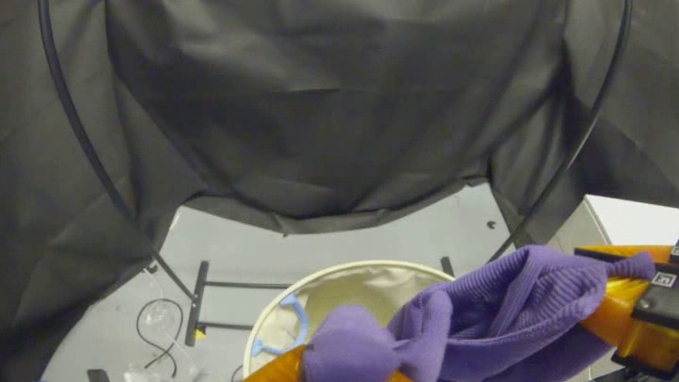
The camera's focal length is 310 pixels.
<question>Give the depth of pixel 512,202 relative to the camera. Give it in centimetres. Answer in JSON.</question>
<answer>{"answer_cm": 105.3}</answer>
<question>How far would I have to move to get from pixel 309,113 to pixel 95,25 in a straight line in centimetres? Answer in JSON.</question>
<answer>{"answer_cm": 83.3}</answer>
<question>In three-dimensional space, how far apart are pixel 95,58 and pixel 512,202 in centimetres? Answer in JSON.</question>
<answer>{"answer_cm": 163.1}</answer>
<question>Estimate depth: pixel 95,25. Give it in centimetres. Answer in JSON.</question>
<answer>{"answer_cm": 58.8}</answer>
<question>Of pixel 95,58 and pixel 459,225, which lies nearer to the camera? Answer in JSON.</question>
<answer>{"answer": "pixel 95,58"}</answer>
<question>please estimate depth for pixel 303,9
Give it in centimetres. Answer in JSON.</question>
<answer>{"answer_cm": 54.8}</answer>
